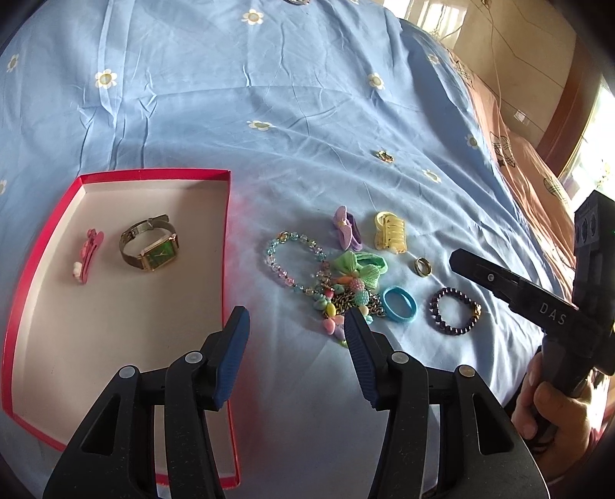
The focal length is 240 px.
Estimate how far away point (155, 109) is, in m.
0.314
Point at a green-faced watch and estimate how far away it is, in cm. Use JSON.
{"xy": [161, 251], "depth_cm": 17.7}
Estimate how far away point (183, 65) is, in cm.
30.7
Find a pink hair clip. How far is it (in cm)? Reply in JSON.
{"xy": [95, 238], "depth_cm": 16.8}
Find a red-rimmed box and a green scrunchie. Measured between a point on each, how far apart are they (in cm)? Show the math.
Red-rimmed box: pixel (120, 312), depth ≈ 14.9 cm
Green scrunchie: pixel (346, 264), depth ≈ 21.1 cm
Offset in the image plane ≈ 19.2 cm
Depth offset = 21.1 − 14.9 = 6.2 cm
Distance = √(offset in the image plane² + depth offset²) = √(19.2² + 6.2²) = 20.2 cm
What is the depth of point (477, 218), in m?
0.327
